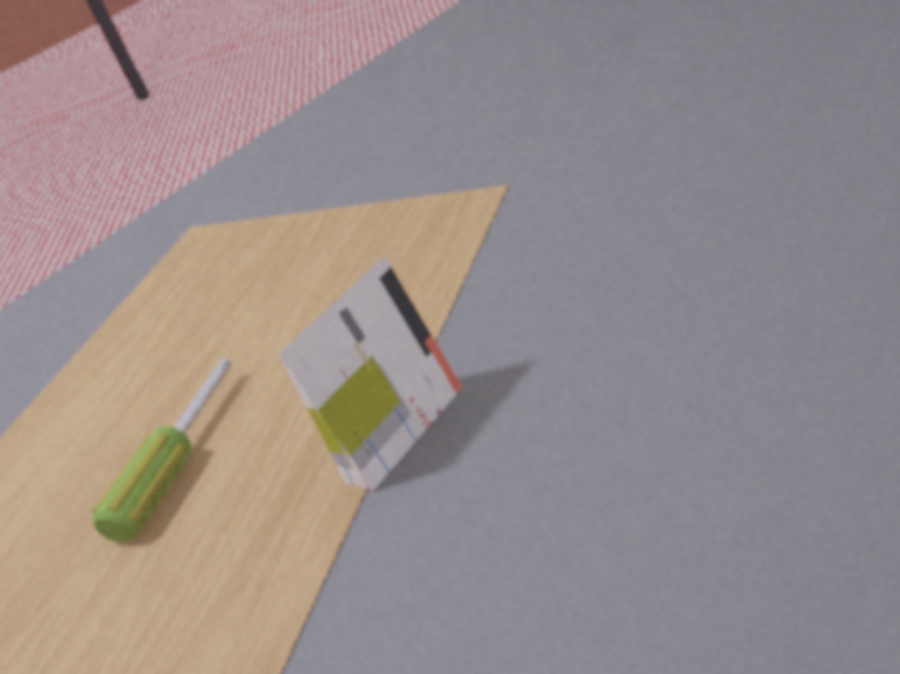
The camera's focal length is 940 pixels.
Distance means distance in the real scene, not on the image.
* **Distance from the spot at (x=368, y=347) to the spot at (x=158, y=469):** 15 cm
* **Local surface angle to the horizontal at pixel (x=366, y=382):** 77°
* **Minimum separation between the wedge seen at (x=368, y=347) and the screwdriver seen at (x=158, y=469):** 11 cm
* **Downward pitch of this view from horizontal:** 32°
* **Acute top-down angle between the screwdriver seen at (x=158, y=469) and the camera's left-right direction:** 74°
